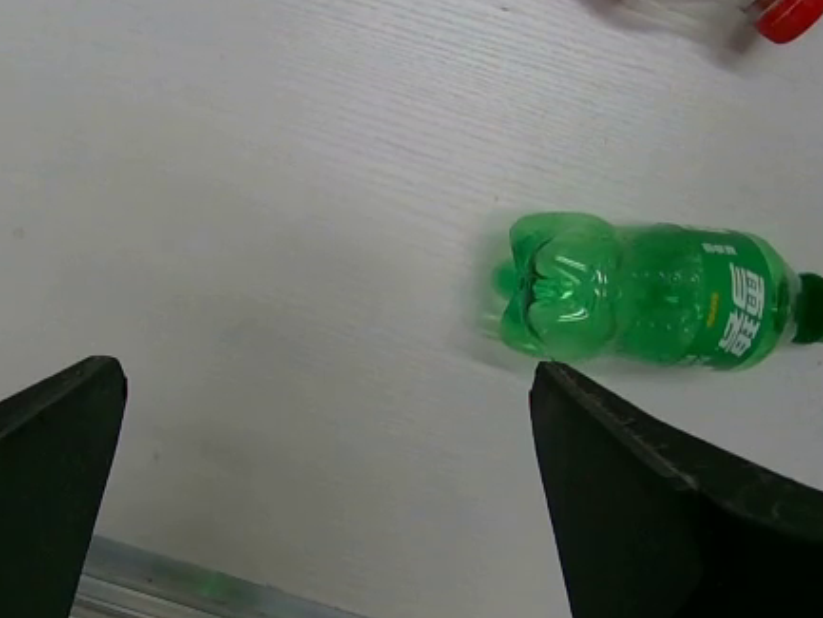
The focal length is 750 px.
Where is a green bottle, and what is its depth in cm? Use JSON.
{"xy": [590, 286], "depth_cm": 28.1}
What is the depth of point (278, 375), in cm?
34.7
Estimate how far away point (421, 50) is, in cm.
33.4
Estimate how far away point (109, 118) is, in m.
0.34
